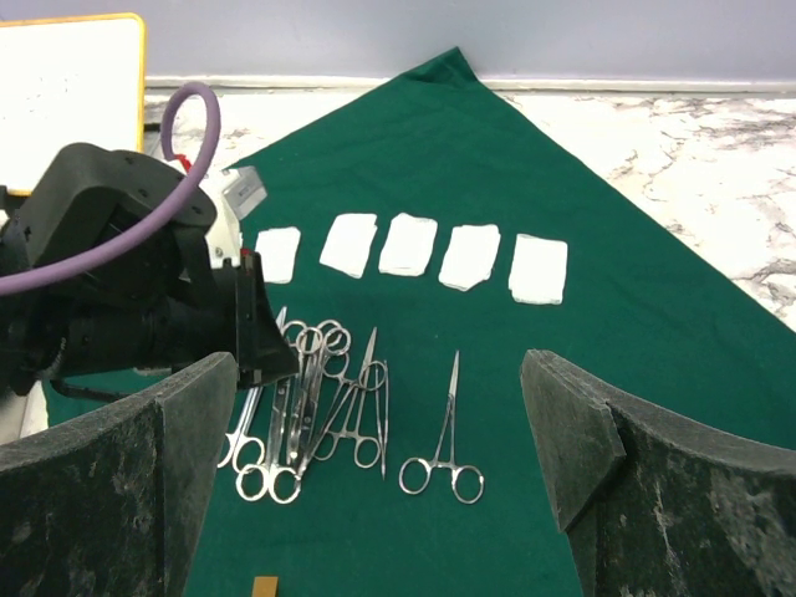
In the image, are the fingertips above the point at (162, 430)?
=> yes
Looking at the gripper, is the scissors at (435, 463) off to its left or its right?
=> right
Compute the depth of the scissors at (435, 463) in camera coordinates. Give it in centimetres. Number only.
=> 39.0
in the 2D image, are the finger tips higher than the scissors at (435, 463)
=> yes
